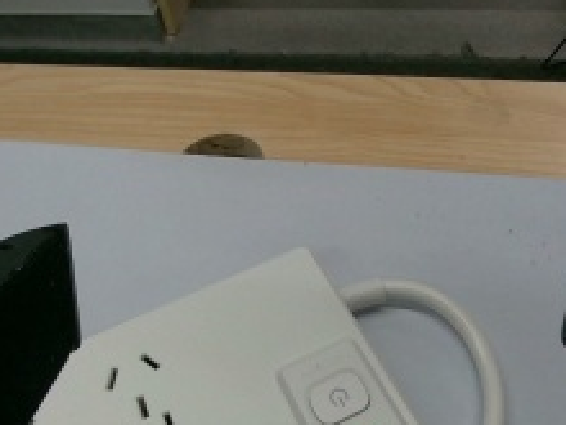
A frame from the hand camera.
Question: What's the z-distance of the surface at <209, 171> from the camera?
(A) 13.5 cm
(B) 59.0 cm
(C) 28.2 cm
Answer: C

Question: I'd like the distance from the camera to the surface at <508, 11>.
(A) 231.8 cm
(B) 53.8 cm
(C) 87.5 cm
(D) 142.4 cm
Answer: D

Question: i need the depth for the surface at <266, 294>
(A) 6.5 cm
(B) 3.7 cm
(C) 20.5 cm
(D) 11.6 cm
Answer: C

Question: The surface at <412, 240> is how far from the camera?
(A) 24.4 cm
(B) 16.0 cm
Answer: A

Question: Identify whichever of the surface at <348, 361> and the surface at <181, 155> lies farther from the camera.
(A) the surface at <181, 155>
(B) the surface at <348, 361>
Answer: A

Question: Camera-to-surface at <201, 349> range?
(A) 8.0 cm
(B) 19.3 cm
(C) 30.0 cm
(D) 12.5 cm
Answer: B

